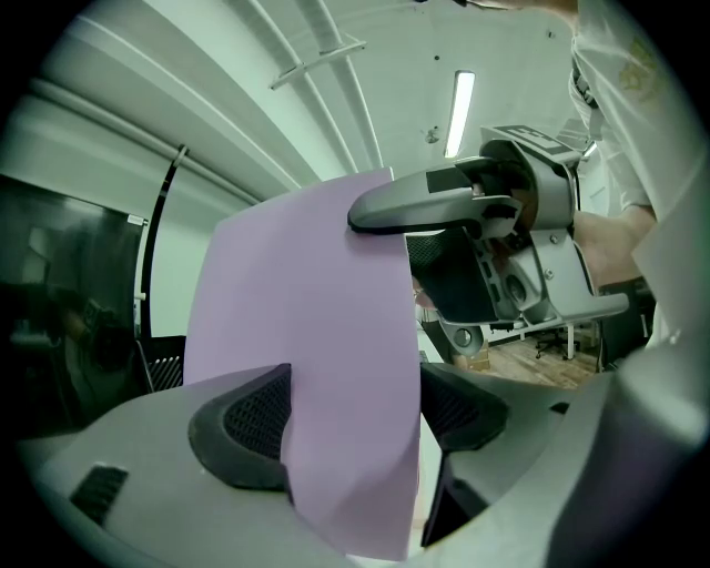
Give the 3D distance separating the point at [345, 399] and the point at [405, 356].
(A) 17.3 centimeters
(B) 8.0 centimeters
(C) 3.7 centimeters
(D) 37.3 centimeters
C
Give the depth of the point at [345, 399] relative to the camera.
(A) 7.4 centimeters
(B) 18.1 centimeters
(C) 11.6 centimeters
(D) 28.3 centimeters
A
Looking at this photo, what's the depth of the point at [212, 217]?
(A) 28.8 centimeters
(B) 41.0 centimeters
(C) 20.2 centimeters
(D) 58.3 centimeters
D
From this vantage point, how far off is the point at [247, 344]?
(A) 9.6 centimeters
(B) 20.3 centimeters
A
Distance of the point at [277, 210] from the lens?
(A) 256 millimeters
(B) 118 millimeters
B
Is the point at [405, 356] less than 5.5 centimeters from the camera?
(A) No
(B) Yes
A
